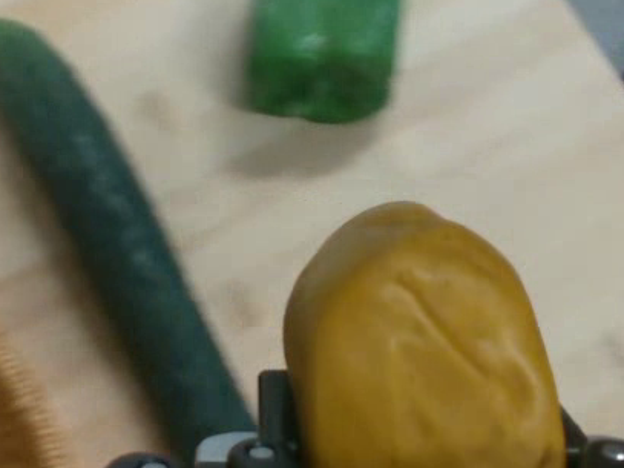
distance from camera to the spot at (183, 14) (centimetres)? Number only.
43.9
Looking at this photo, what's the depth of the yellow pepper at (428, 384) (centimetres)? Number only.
14.2
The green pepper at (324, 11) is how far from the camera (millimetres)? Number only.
378
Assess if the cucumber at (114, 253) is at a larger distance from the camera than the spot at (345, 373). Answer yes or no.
yes
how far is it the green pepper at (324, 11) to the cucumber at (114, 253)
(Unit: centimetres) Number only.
13.0
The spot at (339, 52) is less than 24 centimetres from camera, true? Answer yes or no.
no
